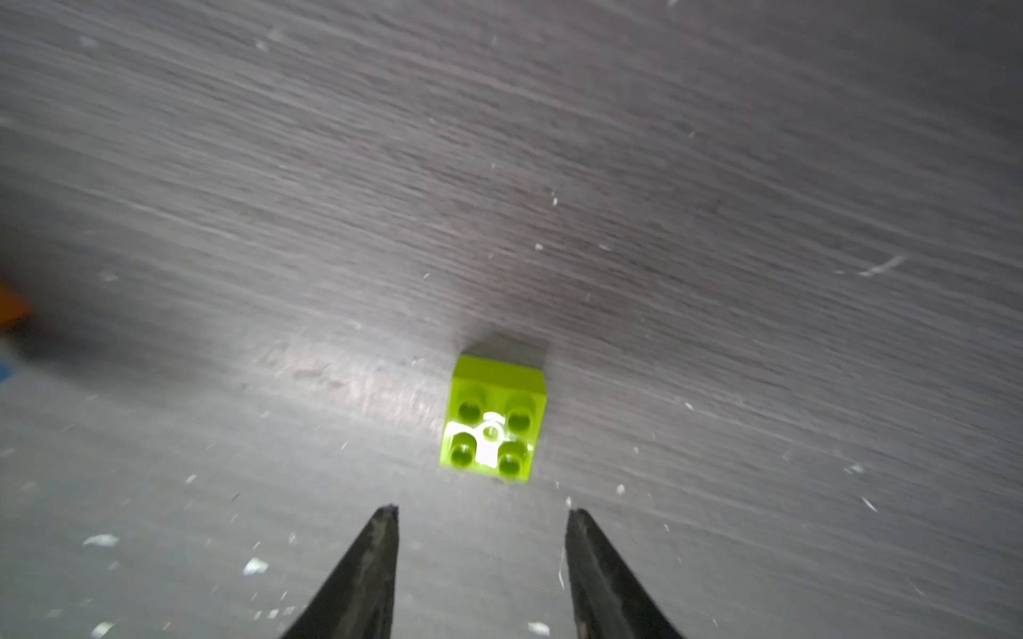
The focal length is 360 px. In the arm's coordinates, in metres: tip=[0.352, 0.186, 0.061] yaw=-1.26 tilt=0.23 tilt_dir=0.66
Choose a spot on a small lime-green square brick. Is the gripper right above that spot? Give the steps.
Small lime-green square brick: pixel (492, 425)
Spot straight below the gripper: (519, 466)
Offset right in the picture ≈ -0.009 m
Offset up in the picture ≈ 0.013 m
Picture right, in the arm's axes = (cos(yaw), sin(yaw)) = (cos(-1.26), sin(-1.26)) = (0.306, -0.952)
Picture up, in the arm's axes = (-sin(yaw), cos(yaw)) = (0.952, 0.306)
Move = offset right × picture right + offset up × picture up = -0.009 × (0.306, -0.952) + 0.013 × (0.952, 0.306) = (0.010, 0.013) m
Goal = tip + move = (0.352, 0.186) + (0.010, 0.013) = (0.362, 0.199) m
Distance to move = √(0.010² + 0.013²) = 0.016 m
Lined up (within 0.02 m)? 0.016 < 0.02, so yes
